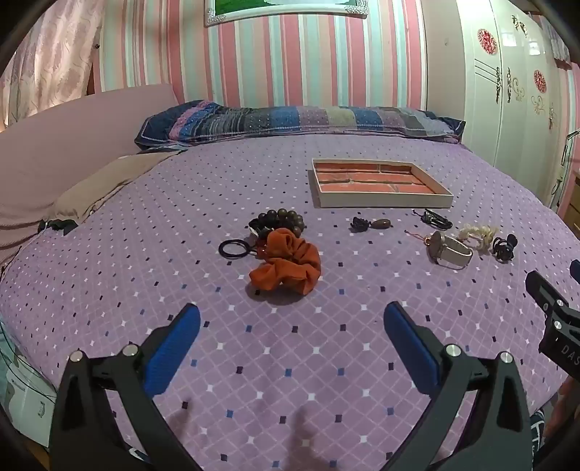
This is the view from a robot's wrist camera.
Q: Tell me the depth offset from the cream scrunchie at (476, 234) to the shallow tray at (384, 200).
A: 140 mm
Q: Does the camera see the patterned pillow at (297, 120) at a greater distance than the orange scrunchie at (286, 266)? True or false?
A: True
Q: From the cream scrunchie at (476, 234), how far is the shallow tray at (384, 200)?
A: 210 mm
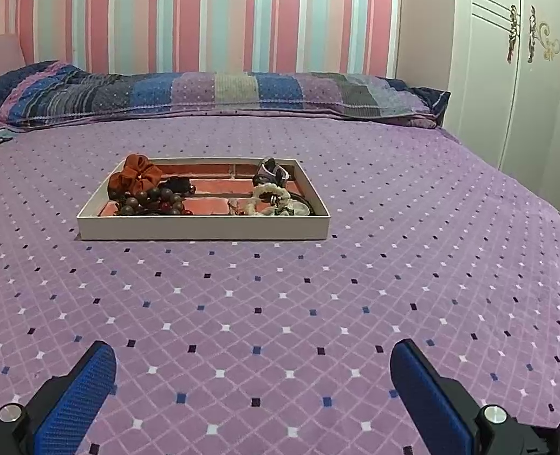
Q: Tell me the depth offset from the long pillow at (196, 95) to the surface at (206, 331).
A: -885 mm
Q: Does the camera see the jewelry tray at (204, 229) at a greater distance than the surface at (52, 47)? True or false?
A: False
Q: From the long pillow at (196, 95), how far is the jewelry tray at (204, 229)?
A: 926 mm
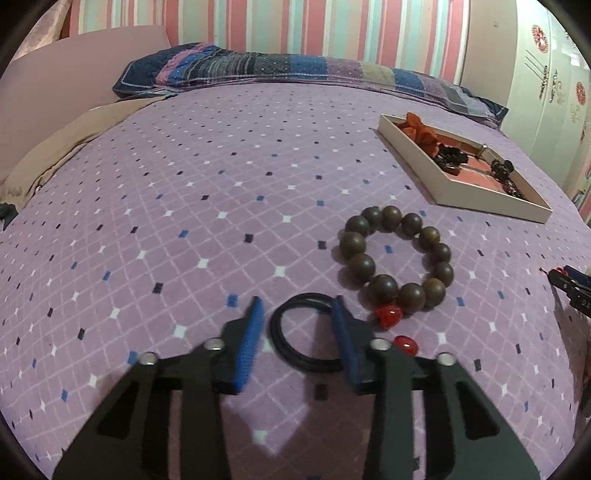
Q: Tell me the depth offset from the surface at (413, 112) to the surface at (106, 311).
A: -487 mm
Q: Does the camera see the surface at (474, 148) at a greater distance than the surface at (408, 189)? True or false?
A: True
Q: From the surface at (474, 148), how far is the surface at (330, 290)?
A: 529 mm
